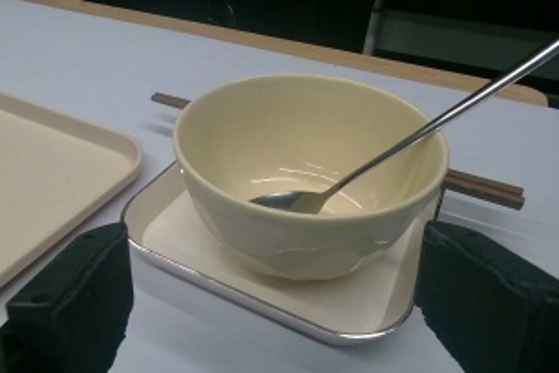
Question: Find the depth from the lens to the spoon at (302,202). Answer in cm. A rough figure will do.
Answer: I'd say 21 centimetres.

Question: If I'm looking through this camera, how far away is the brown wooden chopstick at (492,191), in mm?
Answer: Close to 219 millimetres.

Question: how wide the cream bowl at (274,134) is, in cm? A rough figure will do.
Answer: It measures about 10 centimetres.

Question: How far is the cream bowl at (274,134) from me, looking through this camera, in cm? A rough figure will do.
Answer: About 23 centimetres from the camera.

